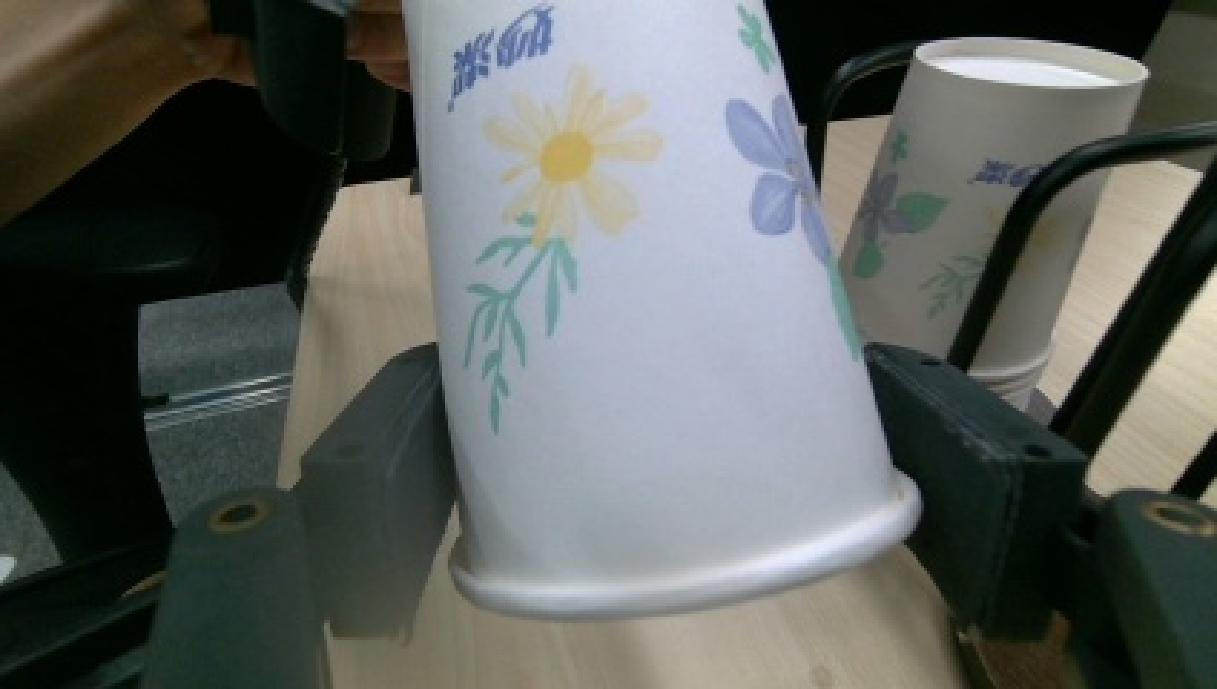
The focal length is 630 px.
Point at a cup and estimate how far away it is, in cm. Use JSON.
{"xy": [678, 480], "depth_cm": 5.4}
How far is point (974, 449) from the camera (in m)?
0.063
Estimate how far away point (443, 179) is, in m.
0.068
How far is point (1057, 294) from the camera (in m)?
0.175
